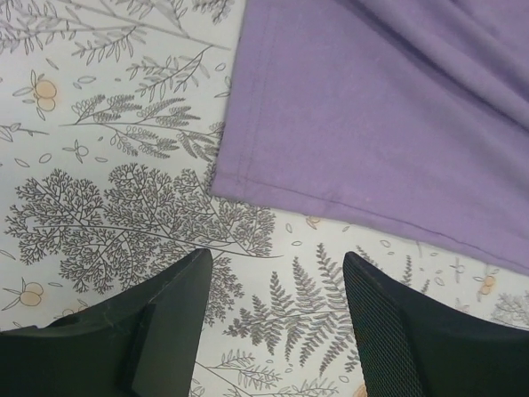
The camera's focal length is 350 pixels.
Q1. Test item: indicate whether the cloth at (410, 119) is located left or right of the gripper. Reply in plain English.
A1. Right.

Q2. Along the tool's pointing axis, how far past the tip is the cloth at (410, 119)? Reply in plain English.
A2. About 125 millimeters, forward only.

